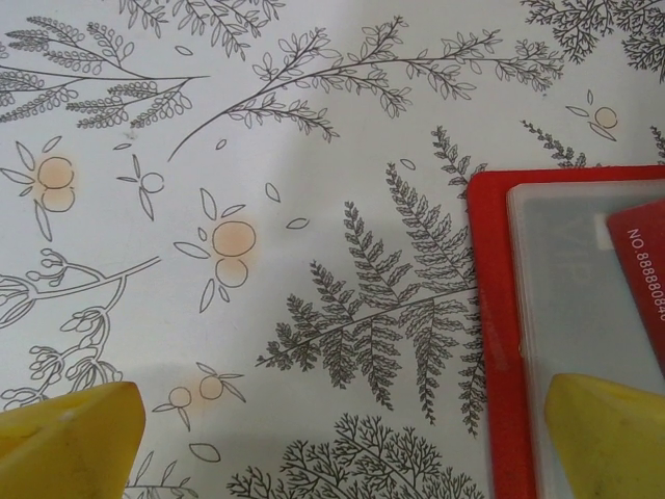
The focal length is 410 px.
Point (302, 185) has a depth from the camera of 12 cm.
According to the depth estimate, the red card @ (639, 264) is 12 cm from the camera.
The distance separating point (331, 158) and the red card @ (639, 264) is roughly 10 cm.
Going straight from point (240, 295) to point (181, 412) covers 4 cm.
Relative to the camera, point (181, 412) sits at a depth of 11 cm.
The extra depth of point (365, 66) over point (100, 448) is 5 cm.
